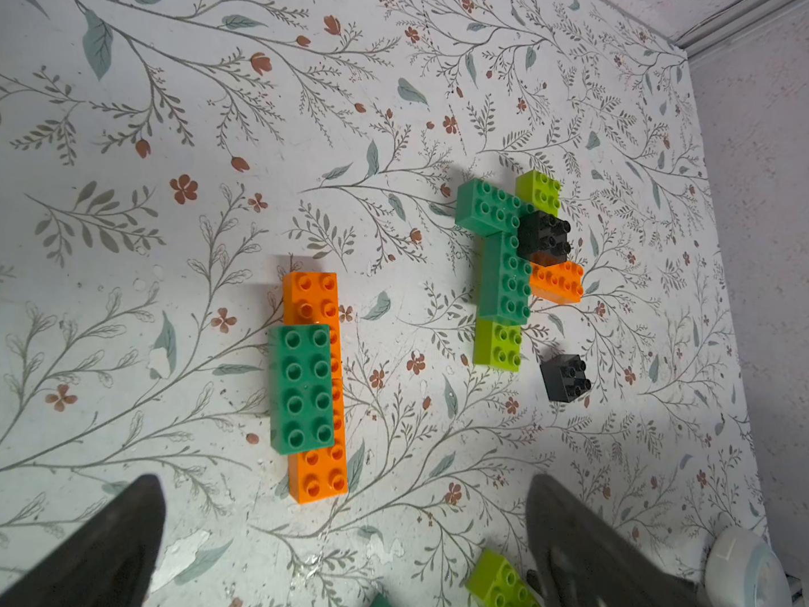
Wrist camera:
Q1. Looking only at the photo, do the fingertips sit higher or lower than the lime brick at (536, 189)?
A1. In the photo, the fingertips appear lower than the lime brick at (536, 189).

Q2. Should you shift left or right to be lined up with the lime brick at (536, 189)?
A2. It's right for the lime brick at (536, 189).

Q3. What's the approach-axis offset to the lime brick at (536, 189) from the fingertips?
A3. Approximately 265 mm.

